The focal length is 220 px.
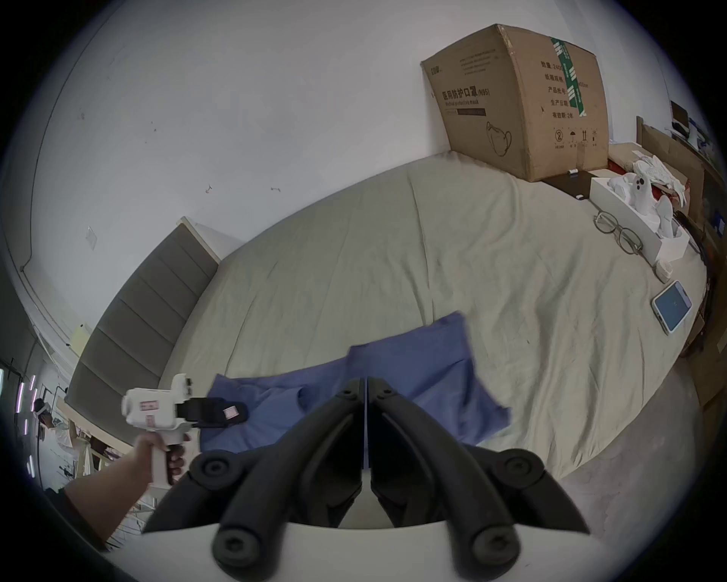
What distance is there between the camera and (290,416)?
28.9 cm

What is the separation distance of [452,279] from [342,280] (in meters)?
0.235

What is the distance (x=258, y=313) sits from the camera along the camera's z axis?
53.0 cm

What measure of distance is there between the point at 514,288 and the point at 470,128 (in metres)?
0.754

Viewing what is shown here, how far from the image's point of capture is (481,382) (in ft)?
0.745

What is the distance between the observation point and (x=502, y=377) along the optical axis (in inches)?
8.58

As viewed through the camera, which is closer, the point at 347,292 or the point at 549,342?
the point at 549,342

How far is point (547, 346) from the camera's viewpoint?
211 millimetres

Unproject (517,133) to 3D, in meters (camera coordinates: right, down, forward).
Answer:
(0.453, -0.463, 0.407)

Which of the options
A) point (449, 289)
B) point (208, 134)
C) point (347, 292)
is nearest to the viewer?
point (449, 289)

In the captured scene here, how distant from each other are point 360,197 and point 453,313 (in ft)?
2.153

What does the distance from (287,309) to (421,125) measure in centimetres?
102.7

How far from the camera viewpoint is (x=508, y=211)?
16.36 inches

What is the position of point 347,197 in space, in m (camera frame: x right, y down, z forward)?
(-0.066, -0.398, 0.861)

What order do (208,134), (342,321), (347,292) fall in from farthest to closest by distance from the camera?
(208,134) > (347,292) > (342,321)

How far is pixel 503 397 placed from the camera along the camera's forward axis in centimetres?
20.2

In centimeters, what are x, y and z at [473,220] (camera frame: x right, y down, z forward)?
(25.6, -16.3, 43.9)

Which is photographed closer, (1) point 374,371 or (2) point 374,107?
(1) point 374,371

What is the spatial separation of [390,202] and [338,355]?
525mm

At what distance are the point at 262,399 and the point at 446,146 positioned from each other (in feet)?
4.146

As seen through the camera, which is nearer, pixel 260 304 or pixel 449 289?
pixel 449 289

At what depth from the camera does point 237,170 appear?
86.2cm

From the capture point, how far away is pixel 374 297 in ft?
1.313
